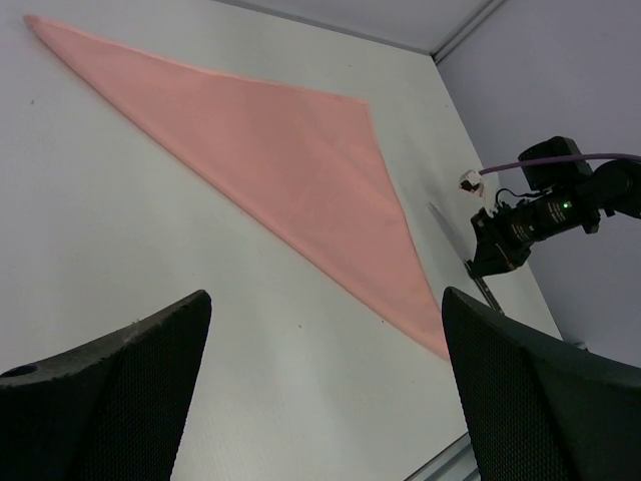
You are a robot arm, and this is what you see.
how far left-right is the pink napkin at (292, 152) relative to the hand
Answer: left 44 mm
